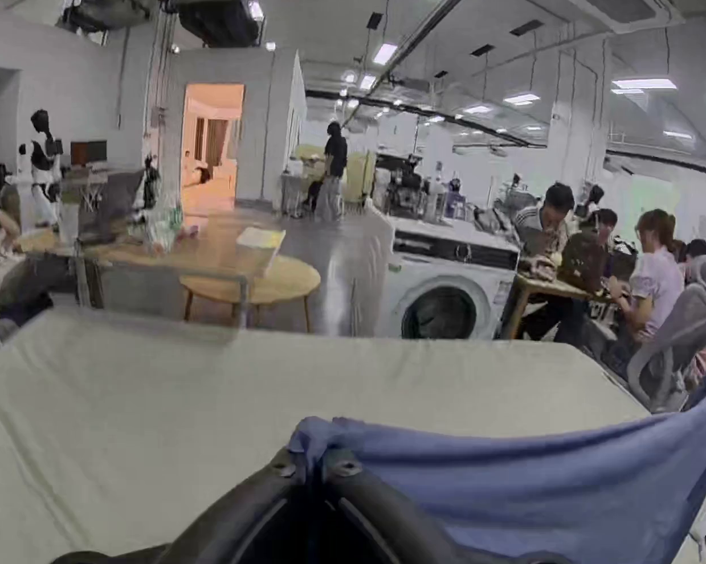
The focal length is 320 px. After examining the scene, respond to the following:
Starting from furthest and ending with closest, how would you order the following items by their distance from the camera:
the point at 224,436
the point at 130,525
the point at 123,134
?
1. the point at 123,134
2. the point at 224,436
3. the point at 130,525

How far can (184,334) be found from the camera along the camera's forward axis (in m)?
0.799

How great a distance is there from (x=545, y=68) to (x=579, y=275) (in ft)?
22.378

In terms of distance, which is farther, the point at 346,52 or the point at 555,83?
the point at 346,52

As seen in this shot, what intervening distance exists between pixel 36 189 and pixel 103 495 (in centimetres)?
338.4

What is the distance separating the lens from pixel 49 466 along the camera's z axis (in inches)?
12.21

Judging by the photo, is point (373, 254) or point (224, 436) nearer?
point (224, 436)

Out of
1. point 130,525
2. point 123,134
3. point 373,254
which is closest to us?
point 130,525

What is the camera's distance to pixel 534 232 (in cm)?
157.7

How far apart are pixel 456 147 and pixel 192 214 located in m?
6.016

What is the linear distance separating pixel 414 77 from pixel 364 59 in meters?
1.315

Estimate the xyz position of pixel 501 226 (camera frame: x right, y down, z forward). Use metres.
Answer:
(0.751, -0.282, 1.529)

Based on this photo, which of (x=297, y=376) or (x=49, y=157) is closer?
(x=297, y=376)

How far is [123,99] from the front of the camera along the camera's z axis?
3.950m

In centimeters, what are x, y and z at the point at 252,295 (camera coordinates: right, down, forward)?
(-45.7, 5.8, 143.2)

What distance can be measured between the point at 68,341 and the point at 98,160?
4.784 metres

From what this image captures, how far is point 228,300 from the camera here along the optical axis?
1335 mm

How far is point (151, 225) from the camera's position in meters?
0.805

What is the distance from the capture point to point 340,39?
592.2cm

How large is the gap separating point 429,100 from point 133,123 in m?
6.454

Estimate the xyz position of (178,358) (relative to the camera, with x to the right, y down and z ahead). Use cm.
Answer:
(-42.5, 18.5, 69.9)

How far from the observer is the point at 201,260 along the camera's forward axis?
898 mm

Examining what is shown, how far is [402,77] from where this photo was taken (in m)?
6.852
